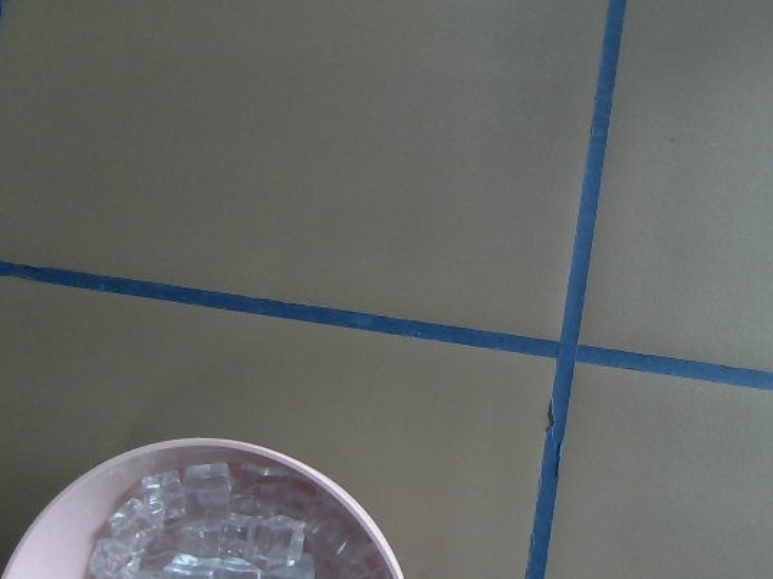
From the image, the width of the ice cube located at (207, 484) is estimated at 2.4 centimetres.
